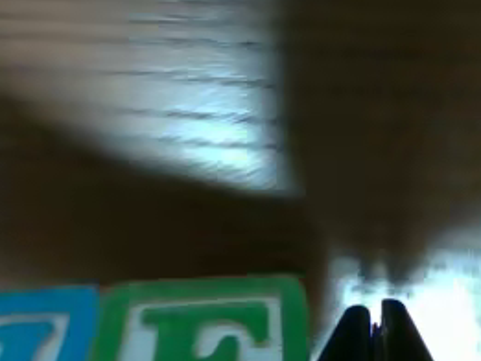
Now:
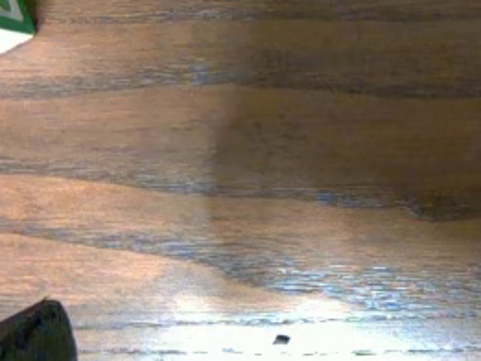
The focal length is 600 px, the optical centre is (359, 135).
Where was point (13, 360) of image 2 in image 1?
on the gripper
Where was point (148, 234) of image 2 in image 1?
out of view
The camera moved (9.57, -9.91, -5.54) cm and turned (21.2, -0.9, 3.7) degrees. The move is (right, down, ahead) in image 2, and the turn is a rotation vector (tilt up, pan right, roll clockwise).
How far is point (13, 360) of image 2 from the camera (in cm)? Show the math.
Same point in image 1: it moves with the camera, so can't triangulate
Estimated depth ≈ 7.7 cm
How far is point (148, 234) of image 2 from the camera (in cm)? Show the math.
Same point in image 1: out of view, so can't triangulate
Estimated depth ≈ 13.5 cm
